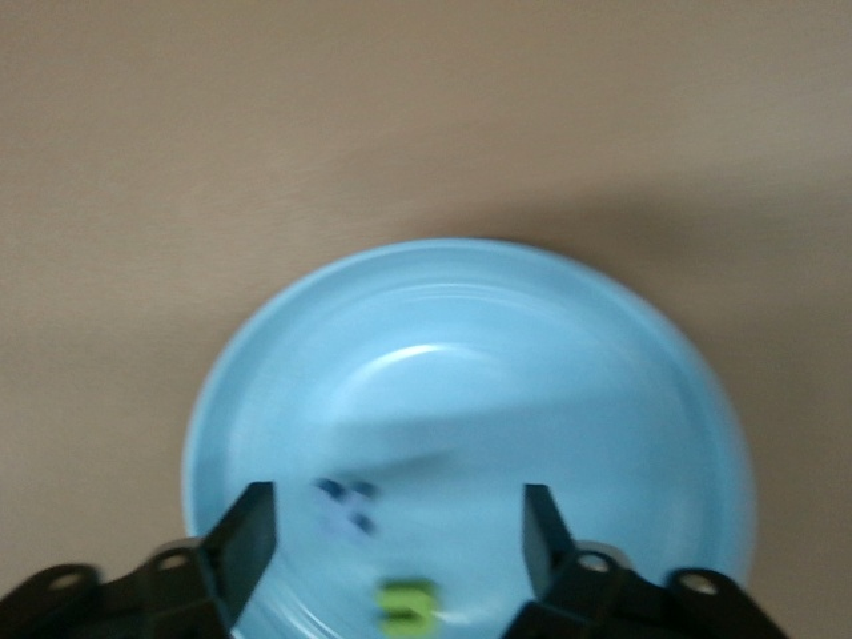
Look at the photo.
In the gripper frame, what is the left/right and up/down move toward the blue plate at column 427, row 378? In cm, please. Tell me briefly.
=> I'd say 0.9 cm to the right and 3.9 cm up.
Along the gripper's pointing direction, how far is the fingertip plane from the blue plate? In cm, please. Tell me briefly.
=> 3.7 cm along the approach axis.
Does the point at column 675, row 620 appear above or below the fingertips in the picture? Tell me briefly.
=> In the picture, the point at column 675, row 620 is below the fingertips.
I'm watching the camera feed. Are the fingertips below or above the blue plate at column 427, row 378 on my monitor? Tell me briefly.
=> The fingertips appear below the blue plate at column 427, row 378 in the image.
